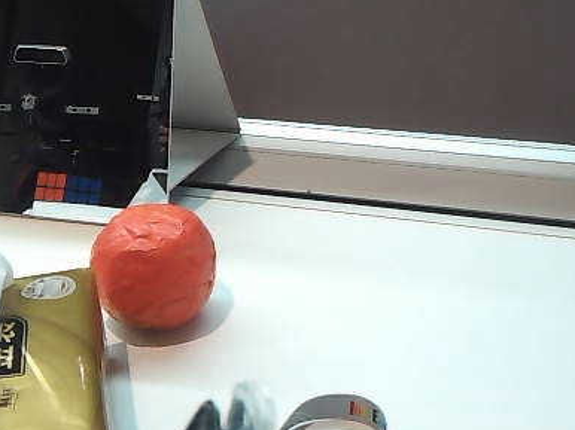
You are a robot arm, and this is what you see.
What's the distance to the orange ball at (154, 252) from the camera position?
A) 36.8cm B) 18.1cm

A

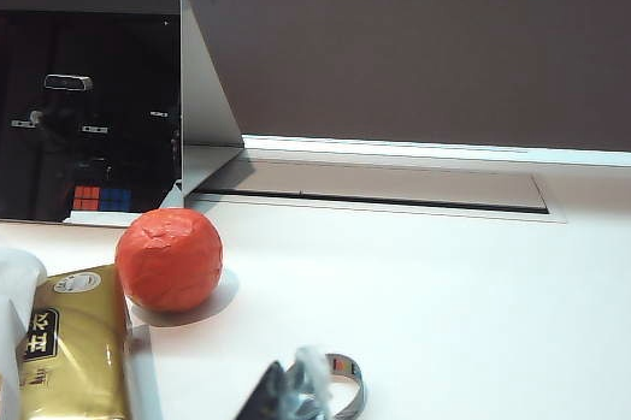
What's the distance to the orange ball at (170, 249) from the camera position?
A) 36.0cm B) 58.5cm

A

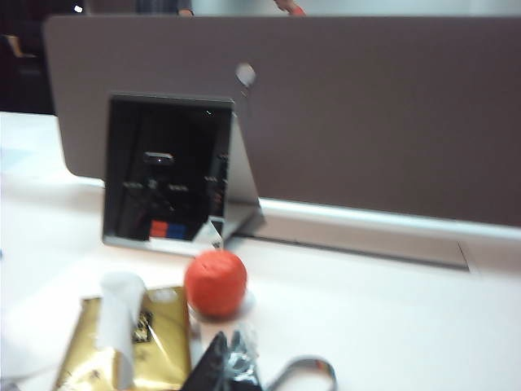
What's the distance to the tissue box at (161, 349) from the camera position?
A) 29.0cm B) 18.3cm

A

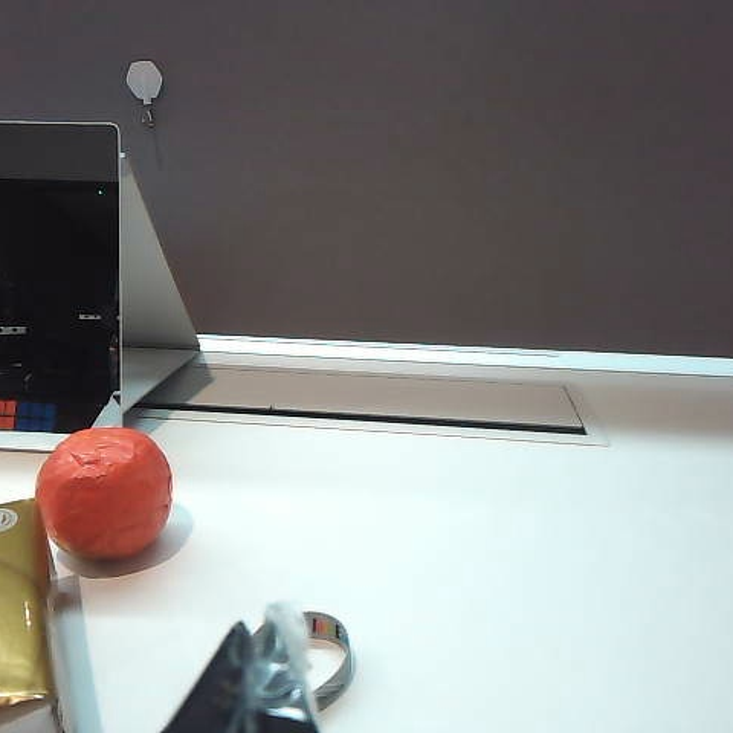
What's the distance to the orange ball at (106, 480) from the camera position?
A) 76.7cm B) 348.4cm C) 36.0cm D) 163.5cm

C

